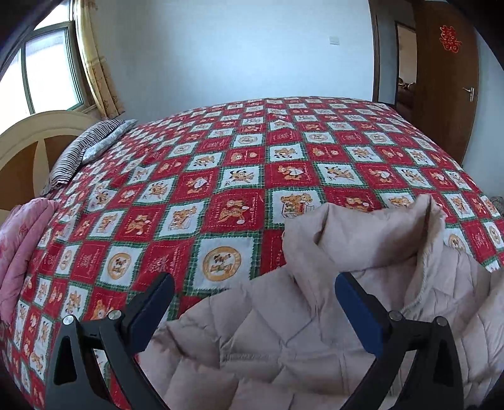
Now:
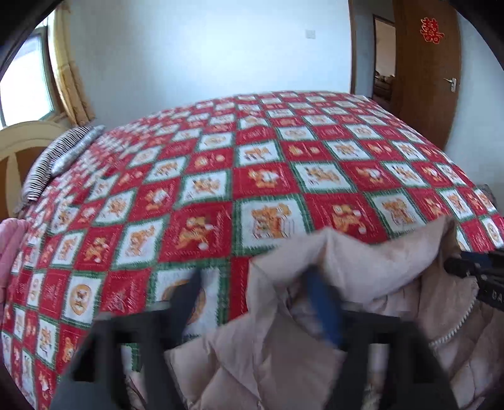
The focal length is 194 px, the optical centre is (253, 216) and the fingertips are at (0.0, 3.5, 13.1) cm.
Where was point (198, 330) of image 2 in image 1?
[233, 284]
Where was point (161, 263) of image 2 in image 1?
[204, 233]
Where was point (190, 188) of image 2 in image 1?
[227, 177]
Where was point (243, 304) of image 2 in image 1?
[272, 263]
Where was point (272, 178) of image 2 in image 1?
[298, 173]
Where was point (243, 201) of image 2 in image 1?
[274, 190]
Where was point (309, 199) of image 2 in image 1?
[327, 191]
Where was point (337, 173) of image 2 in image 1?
[352, 172]
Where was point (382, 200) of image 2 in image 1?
[389, 197]
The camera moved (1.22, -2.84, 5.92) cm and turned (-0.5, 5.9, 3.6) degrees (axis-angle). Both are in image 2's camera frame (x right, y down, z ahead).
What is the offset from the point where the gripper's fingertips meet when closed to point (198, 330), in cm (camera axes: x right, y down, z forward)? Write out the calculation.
Same point in image 1: (233, 284)
Lens distortion: too large to triangulate
Estimated depth ≈ 16.1 cm
Right of the camera ≈ -5.4 cm
Down from the camera ≈ 11.1 cm
From the fingertips = (right, down, depth) − fingertips = (-5.4, 11.1, 16.1) − (0.0, 3.5, 13.1) = (-5.4, 7.6, 3.0) cm
Between the fingers? no
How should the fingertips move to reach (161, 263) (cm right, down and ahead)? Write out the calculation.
Same point in image 1: (204, 233)
Lens distortion: too large to triangulate
Estimated depth ≈ 21.5 cm
Right of the camera ≈ -11.3 cm
Down from the camera ≈ 5.8 cm
From the fingertips = (right, down, depth) − fingertips = (-11.3, 5.8, 21.5) − (0.0, 3.5, 13.1) = (-11.3, 2.3, 8.4) cm
Between the fingers? no
